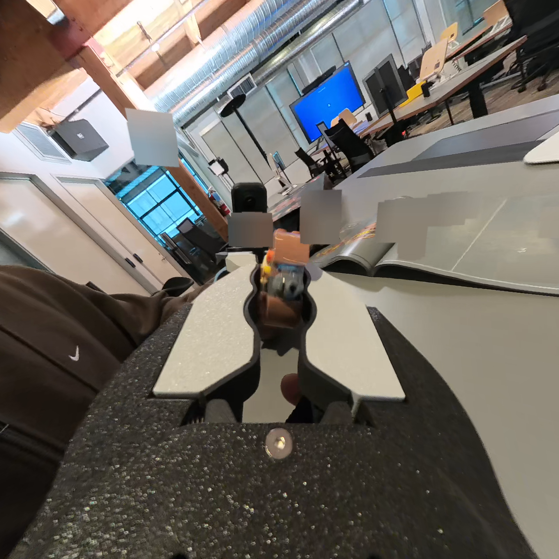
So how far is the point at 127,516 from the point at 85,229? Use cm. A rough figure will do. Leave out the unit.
362
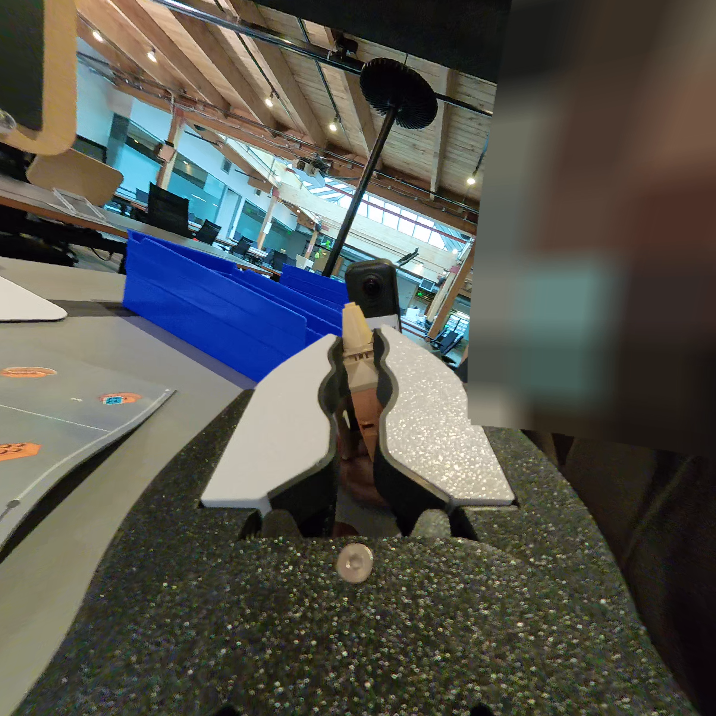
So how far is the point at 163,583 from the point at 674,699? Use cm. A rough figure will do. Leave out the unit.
8
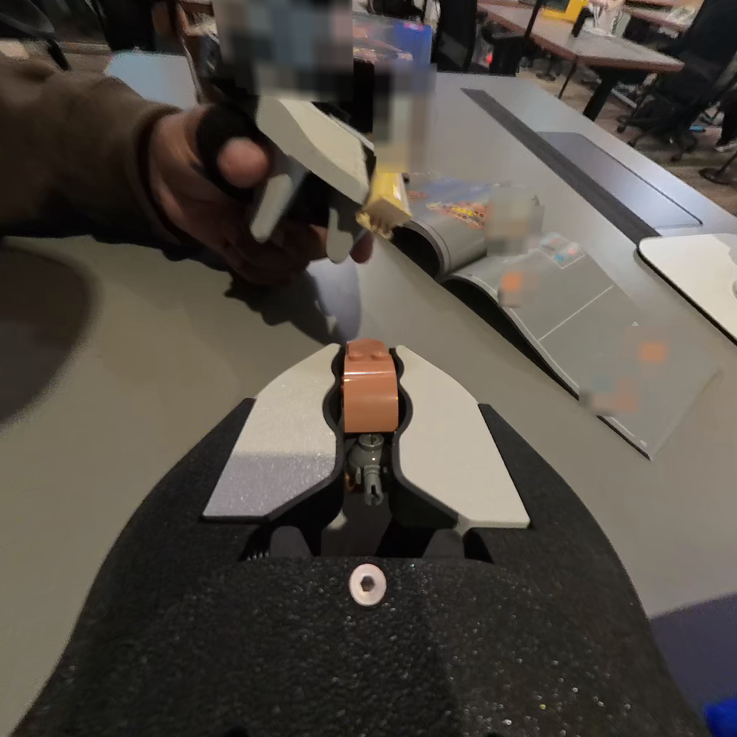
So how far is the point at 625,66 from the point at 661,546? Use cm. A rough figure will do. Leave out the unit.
253
